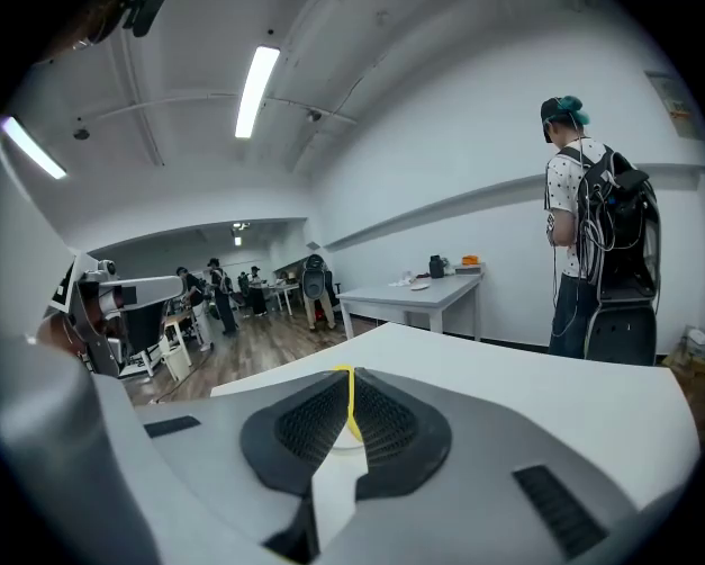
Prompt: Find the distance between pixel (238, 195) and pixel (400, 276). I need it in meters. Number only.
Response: 3.04

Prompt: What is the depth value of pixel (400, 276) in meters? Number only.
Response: 2.18

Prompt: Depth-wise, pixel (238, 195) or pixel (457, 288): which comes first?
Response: pixel (457, 288)

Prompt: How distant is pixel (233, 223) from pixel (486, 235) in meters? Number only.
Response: 3.63

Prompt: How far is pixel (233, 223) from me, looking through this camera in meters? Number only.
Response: 2.59

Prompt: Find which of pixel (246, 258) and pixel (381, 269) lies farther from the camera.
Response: pixel (246, 258)

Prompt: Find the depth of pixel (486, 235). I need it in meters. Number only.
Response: 1.28

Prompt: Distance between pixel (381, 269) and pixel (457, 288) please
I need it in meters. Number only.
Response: 1.47

